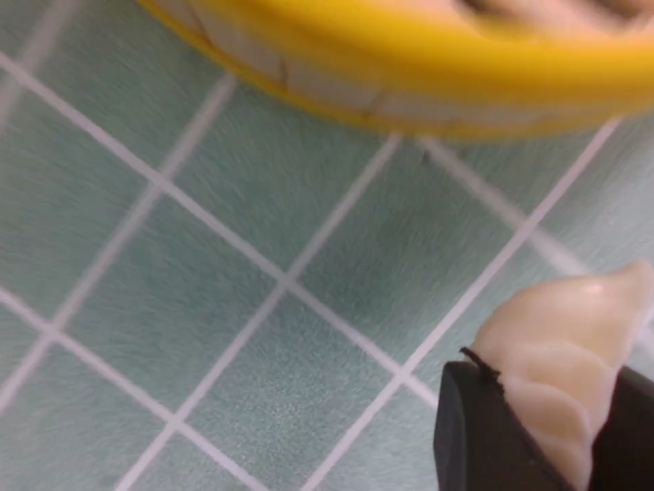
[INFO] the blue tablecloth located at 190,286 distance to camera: 15.0 cm.
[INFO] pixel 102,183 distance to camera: 14.5 cm.
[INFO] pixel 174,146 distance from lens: 14.5 cm.
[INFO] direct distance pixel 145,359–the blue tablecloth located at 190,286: 2.2 cm.
